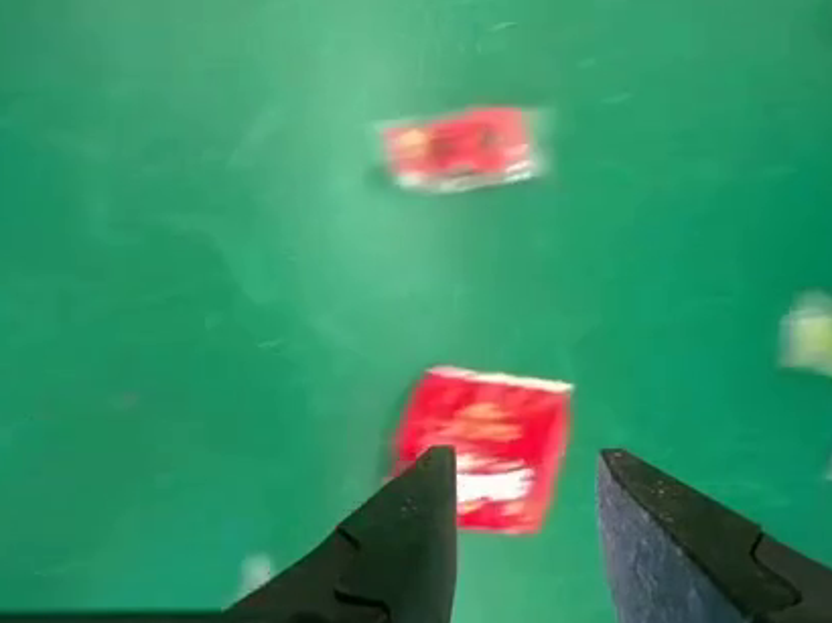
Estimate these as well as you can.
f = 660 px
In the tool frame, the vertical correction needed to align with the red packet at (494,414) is 6.6cm down.
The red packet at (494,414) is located 18.2cm from the end effector's fingertips.
